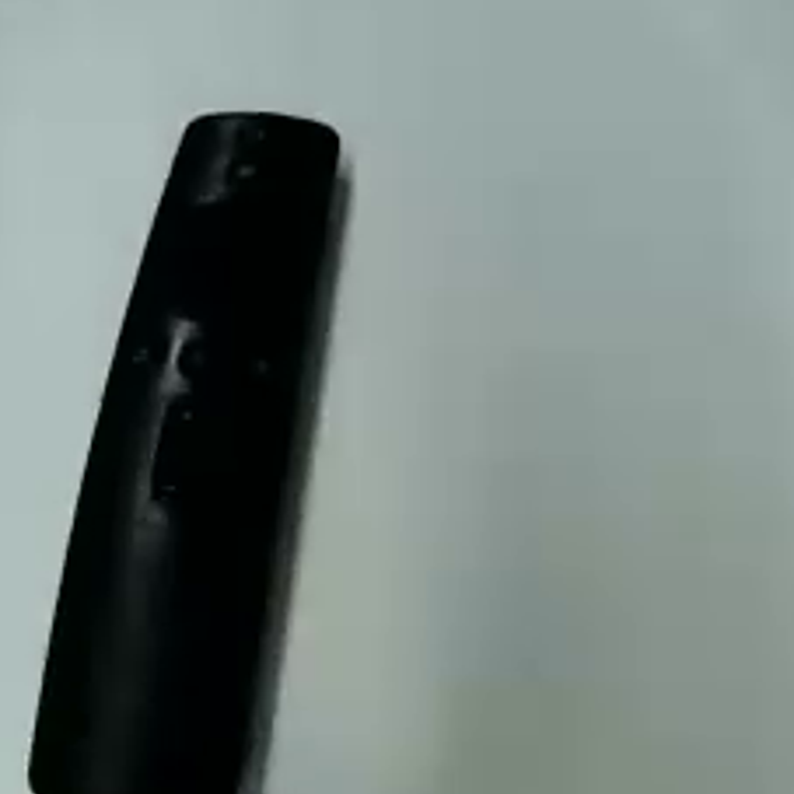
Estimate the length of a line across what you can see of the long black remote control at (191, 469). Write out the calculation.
Actual size ≈ 3.8 cm
Edge pixels: (93, 450), (289, 488)
Size in pixels = sqrt((289 - 93)^2 + (488 - 450)^2) = 200 px
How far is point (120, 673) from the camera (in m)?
0.123
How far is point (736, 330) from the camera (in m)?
0.160
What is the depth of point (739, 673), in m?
0.134
